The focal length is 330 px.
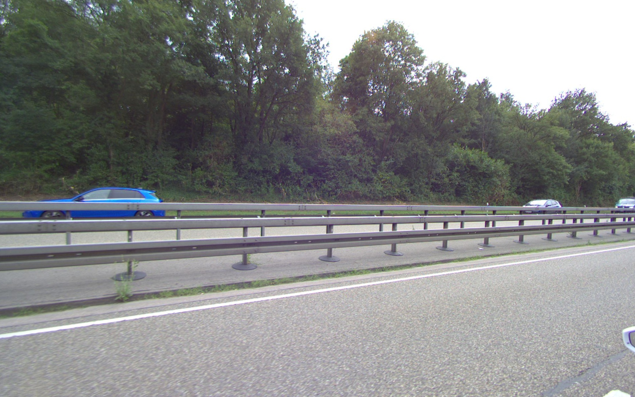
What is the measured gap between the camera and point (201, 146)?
2460 cm

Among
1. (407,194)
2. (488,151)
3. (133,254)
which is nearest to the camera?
(133,254)

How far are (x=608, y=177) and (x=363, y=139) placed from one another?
58365 millimetres

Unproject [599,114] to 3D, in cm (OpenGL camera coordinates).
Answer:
(4663, 1338, -5426)

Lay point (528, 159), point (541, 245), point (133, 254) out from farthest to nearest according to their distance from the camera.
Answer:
point (528, 159) > point (541, 245) > point (133, 254)

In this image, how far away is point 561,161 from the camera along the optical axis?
42.6 metres

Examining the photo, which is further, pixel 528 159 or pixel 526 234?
pixel 528 159

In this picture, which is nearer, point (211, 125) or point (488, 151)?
point (211, 125)

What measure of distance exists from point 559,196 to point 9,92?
2457 inches

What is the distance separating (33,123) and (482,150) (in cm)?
3968

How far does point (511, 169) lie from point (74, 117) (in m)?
49.0

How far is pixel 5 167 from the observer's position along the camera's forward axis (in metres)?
18.1

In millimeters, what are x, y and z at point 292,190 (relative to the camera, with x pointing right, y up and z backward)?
(-2104, 628, -27840)

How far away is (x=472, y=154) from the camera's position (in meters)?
37.8

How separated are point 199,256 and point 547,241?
11667 millimetres

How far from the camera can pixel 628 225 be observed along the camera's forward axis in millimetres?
18403

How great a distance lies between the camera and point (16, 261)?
15.0 ft

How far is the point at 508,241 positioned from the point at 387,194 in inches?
850

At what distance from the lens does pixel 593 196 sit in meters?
58.7

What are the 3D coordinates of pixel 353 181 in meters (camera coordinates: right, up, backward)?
(3.24, 1.49, -29.81)

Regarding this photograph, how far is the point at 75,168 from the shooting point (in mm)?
19497

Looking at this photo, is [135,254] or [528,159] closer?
[135,254]

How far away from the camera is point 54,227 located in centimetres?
501
